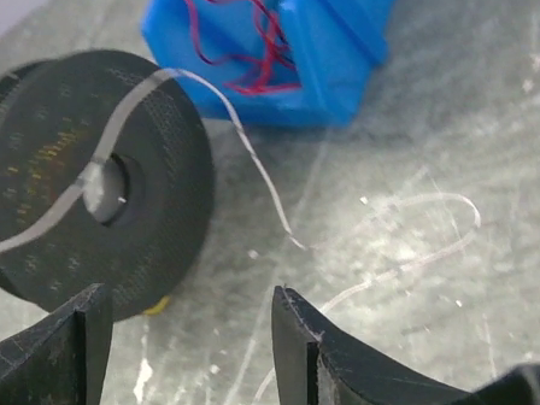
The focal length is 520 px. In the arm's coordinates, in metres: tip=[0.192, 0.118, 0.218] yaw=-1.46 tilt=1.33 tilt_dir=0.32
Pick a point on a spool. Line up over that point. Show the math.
Spool: at (125, 240)
Spot straight below the gripper: (444, 373)
Error right in the image ≈ -0.190 m
Error up in the image ≈ 0.105 m
Image right, in the arm's axes = (cos(yaw), sin(yaw)) = (cos(-1.46), sin(-1.46)) = (0.111, -0.994)
Image up, in the arm's axes = (-sin(yaw), cos(yaw)) = (0.994, 0.111)
Move = error right × image right + error up × image up = -0.190 × (0.111, -0.994) + 0.105 × (0.994, 0.111) = (0.083, 0.201) m
Goal = tip + move = (0.192, 0.118) + (0.083, 0.201) = (0.275, 0.319) m
Length of the move = √(0.083² + 0.201²) = 0.217 m
Lined up before moving (within 0.02 m)? 0.217 ≥ 0.02, so no
